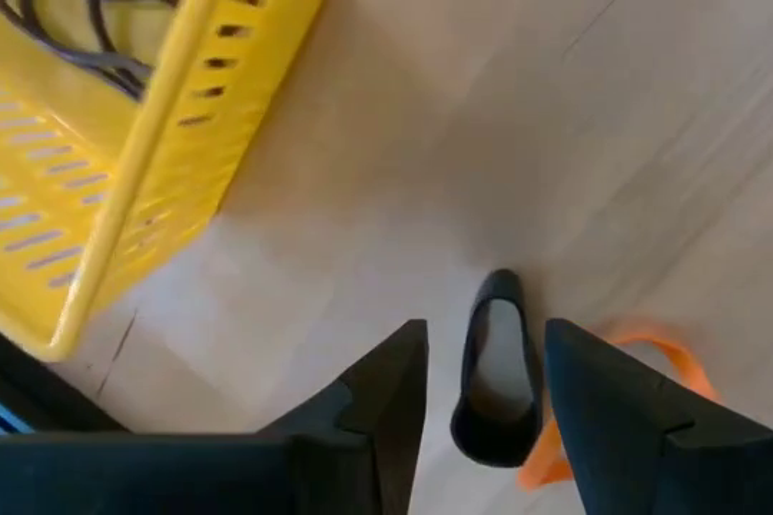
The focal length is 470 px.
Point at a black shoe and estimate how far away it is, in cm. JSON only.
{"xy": [496, 427], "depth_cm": 12.3}
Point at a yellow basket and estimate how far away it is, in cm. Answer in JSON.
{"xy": [66, 178], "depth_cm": 13.6}
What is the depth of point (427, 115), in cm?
12.3
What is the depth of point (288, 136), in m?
0.13
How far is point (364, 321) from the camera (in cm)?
14.8
